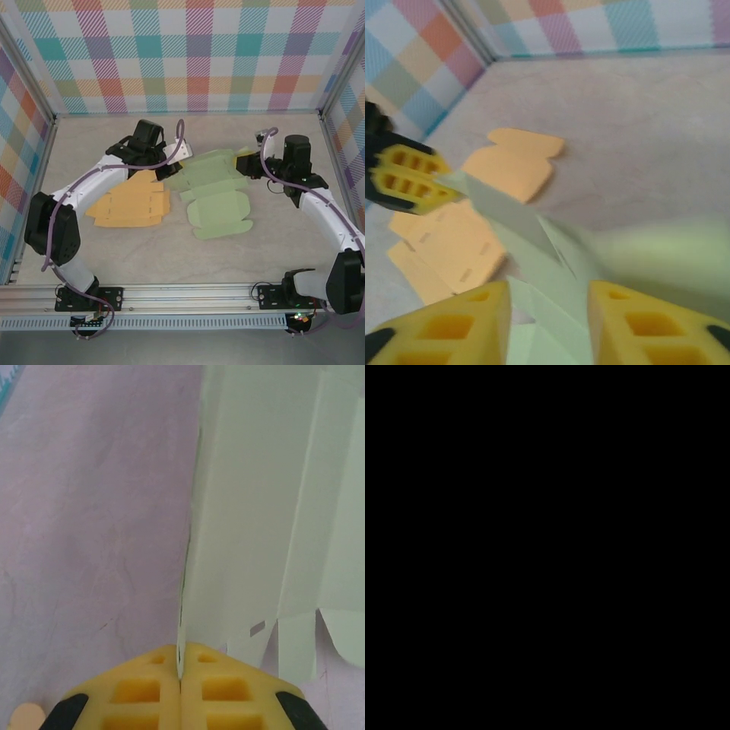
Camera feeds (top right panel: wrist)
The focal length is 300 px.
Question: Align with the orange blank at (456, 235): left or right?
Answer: Pretty sure it's left.

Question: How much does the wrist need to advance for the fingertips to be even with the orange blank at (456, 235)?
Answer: 32.5 centimeters along the approach axis.

